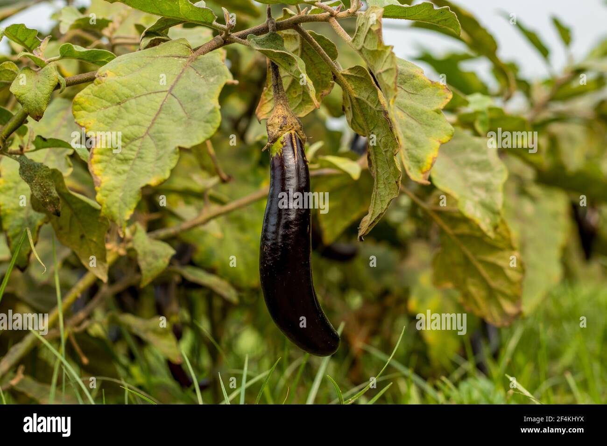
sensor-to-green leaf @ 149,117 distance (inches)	25.6
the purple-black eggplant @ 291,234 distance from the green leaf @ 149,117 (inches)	5.0
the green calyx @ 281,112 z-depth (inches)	25.9
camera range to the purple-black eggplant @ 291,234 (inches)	25.3
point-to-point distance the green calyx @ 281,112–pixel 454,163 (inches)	12.7
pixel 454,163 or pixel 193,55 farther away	pixel 454,163
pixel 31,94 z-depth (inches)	25.3
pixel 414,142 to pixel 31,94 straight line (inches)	10.3
